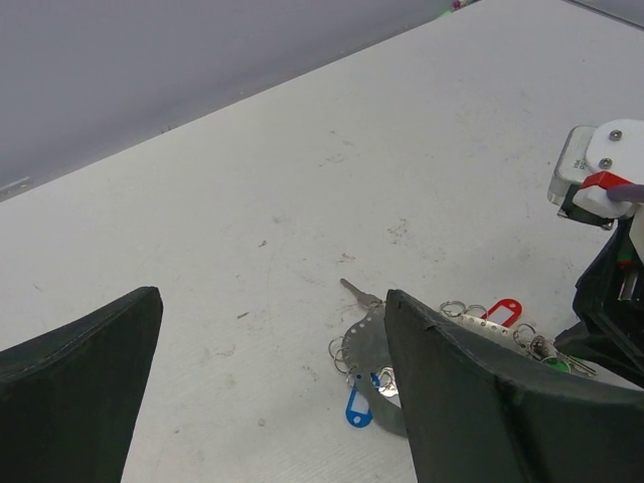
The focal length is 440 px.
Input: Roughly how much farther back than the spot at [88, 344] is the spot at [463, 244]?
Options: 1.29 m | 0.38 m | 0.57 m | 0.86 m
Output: 0.38 m
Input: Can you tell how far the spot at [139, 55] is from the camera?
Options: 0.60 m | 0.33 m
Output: 0.60 m
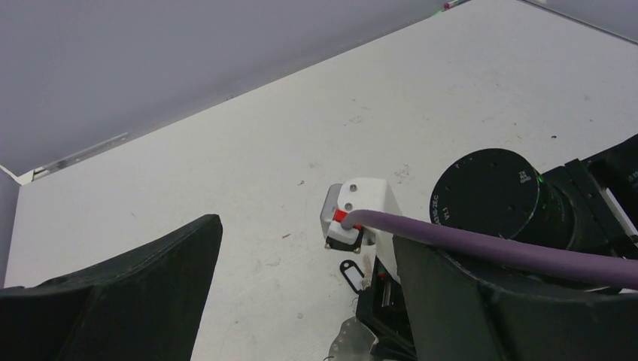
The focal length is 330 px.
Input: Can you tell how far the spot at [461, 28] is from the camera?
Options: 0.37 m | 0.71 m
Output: 0.71 m
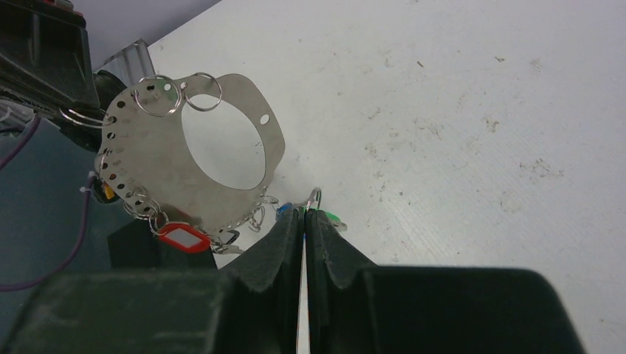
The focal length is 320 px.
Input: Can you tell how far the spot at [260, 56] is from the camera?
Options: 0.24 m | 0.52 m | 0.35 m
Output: 0.52 m
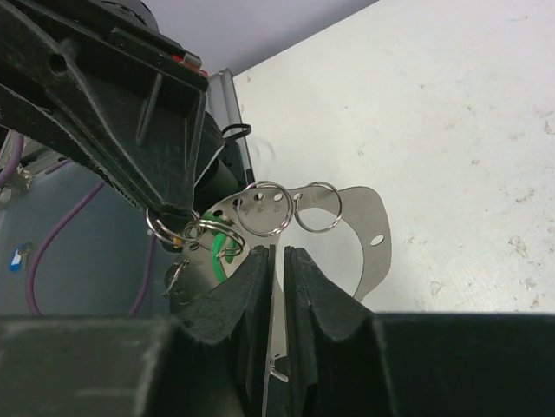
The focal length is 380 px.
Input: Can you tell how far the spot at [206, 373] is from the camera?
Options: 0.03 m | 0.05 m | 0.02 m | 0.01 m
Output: 0.05 m
